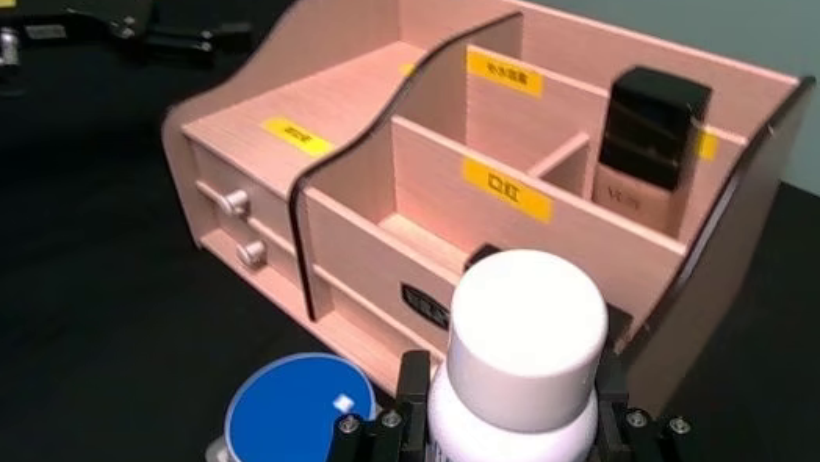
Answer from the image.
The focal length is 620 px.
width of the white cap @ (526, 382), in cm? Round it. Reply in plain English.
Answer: The width of the white cap @ (526, 382) is 3 cm.
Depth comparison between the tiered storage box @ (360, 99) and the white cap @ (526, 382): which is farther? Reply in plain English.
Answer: Of the tiered storage box @ (360, 99) and the white cap @ (526, 382), the camera is farther from the tiered storage box.
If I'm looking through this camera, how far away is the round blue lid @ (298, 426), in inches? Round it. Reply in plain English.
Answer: The distance from the camera to the round blue lid @ (298, 426) is 9 in.
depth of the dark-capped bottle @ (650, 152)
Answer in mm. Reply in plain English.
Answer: The dark-capped bottle @ (650, 152) has a depth from the camera of 259 mm.
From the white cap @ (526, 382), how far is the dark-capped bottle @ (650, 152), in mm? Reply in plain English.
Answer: Going straight from the white cap @ (526, 382) to the dark-capped bottle @ (650, 152) covers 159 mm.
